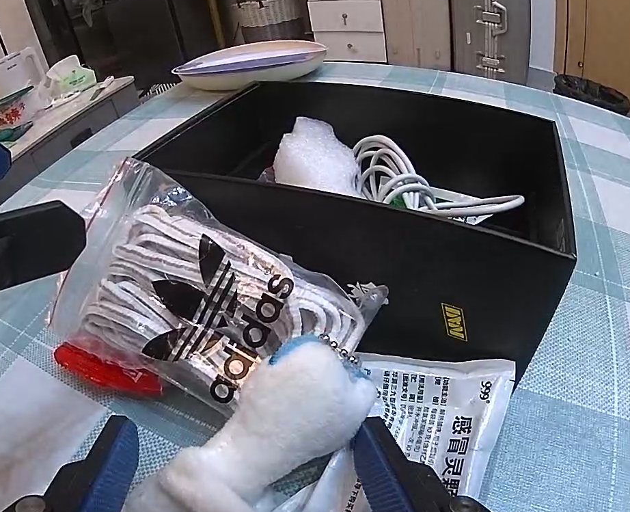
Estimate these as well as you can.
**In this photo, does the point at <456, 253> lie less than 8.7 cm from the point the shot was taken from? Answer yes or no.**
No.

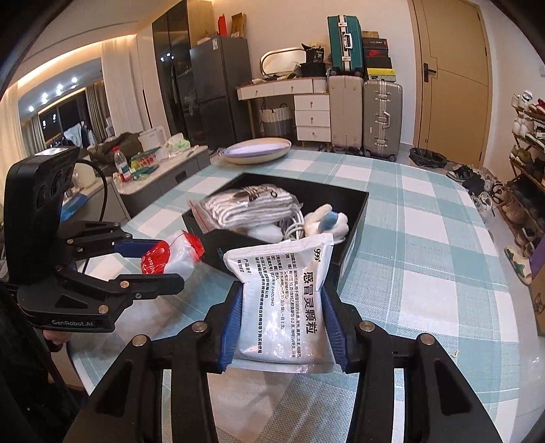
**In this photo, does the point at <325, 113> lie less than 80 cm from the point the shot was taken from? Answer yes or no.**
No.

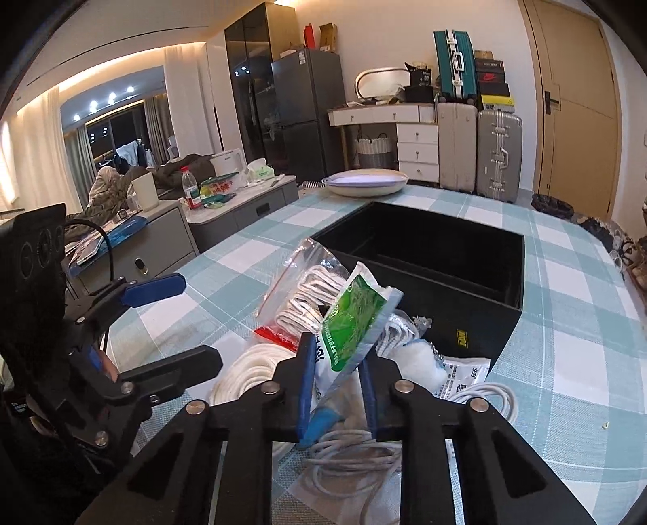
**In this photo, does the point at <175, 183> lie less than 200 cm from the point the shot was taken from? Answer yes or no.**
Yes.

